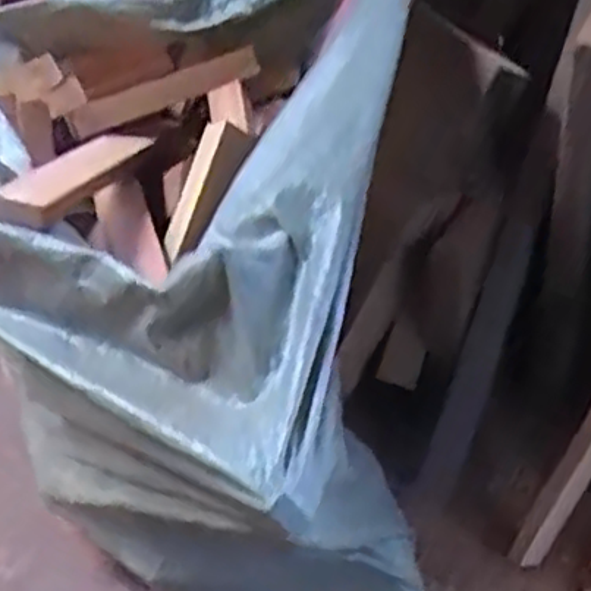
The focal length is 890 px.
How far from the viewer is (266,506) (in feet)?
2.16

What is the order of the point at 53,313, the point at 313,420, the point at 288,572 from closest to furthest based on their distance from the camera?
the point at 313,420
the point at 53,313
the point at 288,572

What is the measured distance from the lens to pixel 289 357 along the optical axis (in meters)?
0.72

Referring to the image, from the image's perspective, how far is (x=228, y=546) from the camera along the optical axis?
958mm

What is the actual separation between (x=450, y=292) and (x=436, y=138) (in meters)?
0.21

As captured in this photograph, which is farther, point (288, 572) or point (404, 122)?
point (404, 122)

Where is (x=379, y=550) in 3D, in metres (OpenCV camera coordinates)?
(0.089, 0.270, 0.942)

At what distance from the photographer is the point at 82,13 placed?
1.13m

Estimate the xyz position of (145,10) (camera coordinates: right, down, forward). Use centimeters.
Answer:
(-18.4, -35.2, 110.8)

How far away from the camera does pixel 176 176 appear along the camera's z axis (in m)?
1.00

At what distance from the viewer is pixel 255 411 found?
0.70 metres

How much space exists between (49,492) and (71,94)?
0.44 meters

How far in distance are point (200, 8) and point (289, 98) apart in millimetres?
158

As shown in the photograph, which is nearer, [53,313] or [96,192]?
[53,313]

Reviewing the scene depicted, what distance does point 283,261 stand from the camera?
2.472ft

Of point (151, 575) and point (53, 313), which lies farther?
point (151, 575)

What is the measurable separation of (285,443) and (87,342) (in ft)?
0.73

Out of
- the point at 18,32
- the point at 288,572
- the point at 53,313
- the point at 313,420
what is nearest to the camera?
the point at 313,420

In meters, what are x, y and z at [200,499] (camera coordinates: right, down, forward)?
(-0.080, 0.171, 0.754)

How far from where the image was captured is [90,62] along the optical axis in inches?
44.43

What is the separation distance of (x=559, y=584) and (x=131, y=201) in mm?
650

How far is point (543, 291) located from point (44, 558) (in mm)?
701

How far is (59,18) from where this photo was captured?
1.15 meters
